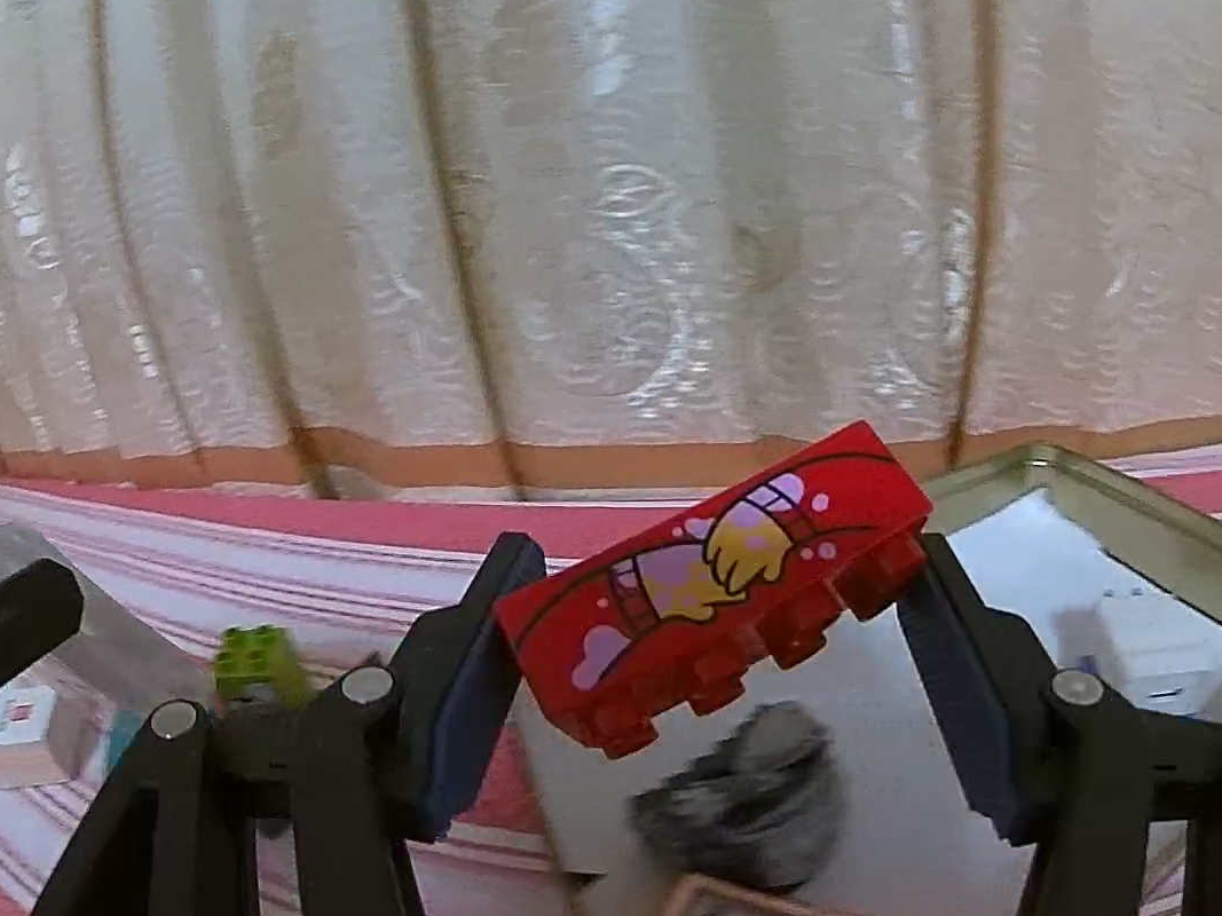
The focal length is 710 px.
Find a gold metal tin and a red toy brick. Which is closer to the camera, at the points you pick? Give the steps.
Gold metal tin: at (1212, 560), depth ≈ 25.0 cm
Red toy brick: at (709, 605), depth ≈ 9.1 cm
Compare the depths: 9.1 < 25.0
Closer: red toy brick
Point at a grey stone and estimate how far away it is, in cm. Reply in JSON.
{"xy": [757, 787], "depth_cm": 17.1}
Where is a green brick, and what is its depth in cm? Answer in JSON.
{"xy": [257, 656], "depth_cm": 21.5}
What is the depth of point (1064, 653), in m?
0.250
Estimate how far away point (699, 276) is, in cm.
37.0
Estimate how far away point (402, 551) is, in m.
0.361
